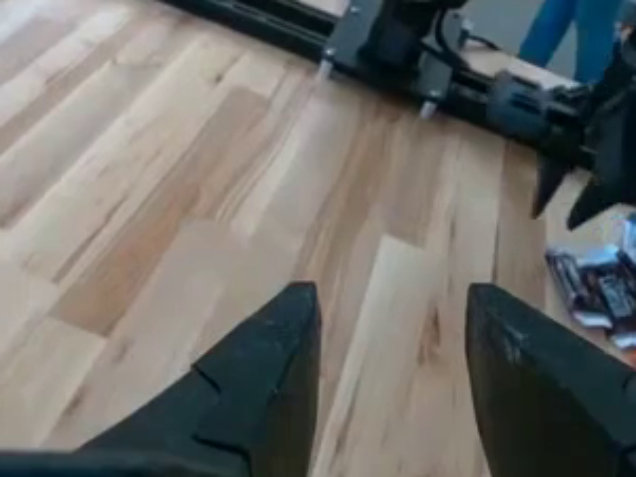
Query: Tell me the distance from the viewpoint to pixel (x=220, y=131). Reply in plain English.
Result: Maybe 55.6 cm.
Query: What's the z-distance of pixel (x=360, y=435) from the camera? Reply in plain English.
Result: Maybe 39.6 cm.
Query: What's the camera's distance to pixel (x=387, y=100)? Reply in plain English.
Result: 66.2 cm or so.
Query: please estimate depth for pixel (x=89, y=7)
Reply in plain English.
Result: Its depth is about 63.2 cm.
Query: Is the separation between pixel (x=375, y=174) and the camera under 120 cm?
Result: Yes
